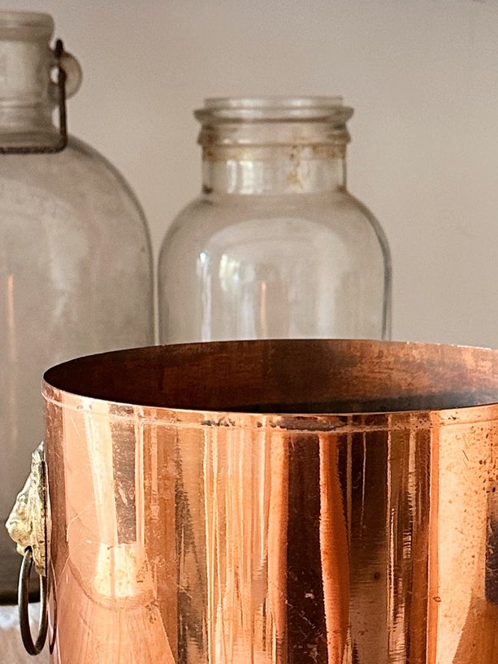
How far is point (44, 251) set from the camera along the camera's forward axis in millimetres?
817

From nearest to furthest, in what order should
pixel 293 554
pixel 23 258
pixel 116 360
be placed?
pixel 293 554 < pixel 116 360 < pixel 23 258

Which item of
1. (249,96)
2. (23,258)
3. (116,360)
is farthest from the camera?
(249,96)

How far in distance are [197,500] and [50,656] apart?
13cm

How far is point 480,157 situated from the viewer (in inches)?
39.0

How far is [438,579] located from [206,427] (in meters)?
0.09

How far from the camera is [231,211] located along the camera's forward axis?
2.83 feet

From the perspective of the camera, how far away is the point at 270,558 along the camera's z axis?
437 millimetres

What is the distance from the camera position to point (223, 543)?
441 mm

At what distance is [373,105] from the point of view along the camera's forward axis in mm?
985

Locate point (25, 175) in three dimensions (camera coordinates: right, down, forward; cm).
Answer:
(-12, -9, 82)

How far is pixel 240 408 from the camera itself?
0.61 metres

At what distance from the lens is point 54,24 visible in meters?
0.94

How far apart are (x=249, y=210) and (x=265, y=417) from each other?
17.2 inches

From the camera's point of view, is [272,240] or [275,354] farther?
[272,240]

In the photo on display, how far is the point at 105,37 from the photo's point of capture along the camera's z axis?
0.97 meters

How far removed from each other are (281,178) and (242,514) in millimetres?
448

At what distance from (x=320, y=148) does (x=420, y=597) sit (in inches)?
17.9

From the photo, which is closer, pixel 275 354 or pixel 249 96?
pixel 275 354

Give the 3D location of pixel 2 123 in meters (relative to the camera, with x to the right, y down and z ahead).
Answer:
(-0.14, -0.12, 0.84)

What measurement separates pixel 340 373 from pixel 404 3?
436 mm

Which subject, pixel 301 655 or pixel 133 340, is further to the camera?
pixel 133 340

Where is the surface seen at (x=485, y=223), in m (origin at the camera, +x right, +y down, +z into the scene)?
(0.16, -0.07, 1.00)
